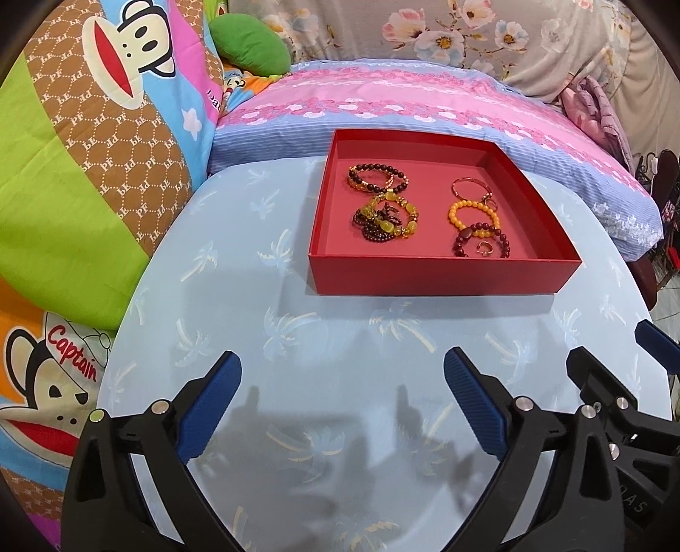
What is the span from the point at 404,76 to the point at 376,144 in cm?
60.5

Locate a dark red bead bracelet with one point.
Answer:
(483, 246)

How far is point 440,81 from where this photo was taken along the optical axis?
666 millimetres

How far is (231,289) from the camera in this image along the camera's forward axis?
224mm

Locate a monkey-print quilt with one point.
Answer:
[85,148]

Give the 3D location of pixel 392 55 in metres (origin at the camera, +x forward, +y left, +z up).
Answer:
(0.799, -0.224, 0.936)

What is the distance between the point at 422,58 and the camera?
31.15 inches

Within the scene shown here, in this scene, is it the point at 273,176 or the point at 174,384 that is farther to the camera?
the point at 273,176

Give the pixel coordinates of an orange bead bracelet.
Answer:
[472,214]

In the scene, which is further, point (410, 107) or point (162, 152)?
point (410, 107)

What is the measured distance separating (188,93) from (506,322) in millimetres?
544

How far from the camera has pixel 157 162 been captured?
0.255m

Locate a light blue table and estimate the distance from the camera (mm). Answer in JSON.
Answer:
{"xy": [297, 322], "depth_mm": 202}

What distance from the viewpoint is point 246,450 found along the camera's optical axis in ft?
0.461

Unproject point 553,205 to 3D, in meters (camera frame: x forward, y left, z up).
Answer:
(0.287, -0.325, 0.107)

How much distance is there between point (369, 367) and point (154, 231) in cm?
30.0

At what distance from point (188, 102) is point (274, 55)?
54.1cm

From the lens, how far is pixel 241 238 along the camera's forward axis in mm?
265

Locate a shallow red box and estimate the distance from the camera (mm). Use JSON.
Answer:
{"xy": [442, 274], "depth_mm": 184}

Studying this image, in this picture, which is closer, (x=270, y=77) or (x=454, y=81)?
(x=270, y=77)

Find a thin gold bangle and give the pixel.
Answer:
(469, 187)

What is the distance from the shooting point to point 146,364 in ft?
0.579

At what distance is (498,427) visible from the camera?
5.6 centimetres
